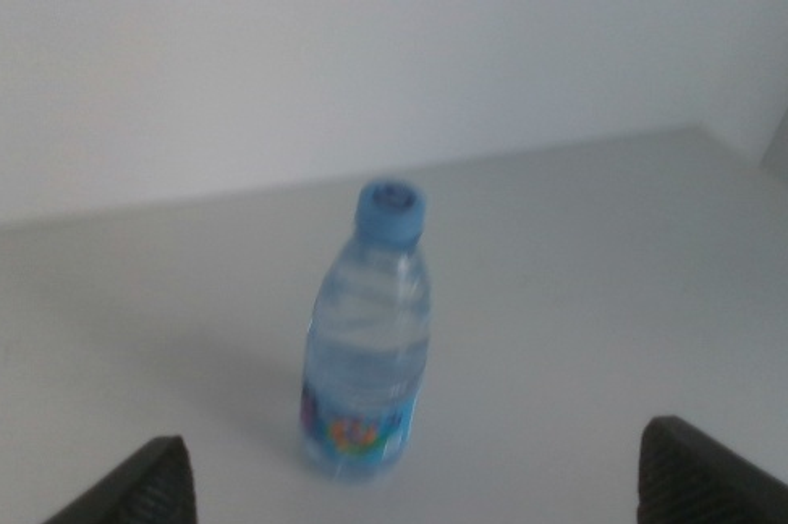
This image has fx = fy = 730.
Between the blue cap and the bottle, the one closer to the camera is the blue cap.
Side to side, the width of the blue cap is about 3.0 cm.
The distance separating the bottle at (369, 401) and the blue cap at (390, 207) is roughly 10.6 cm.
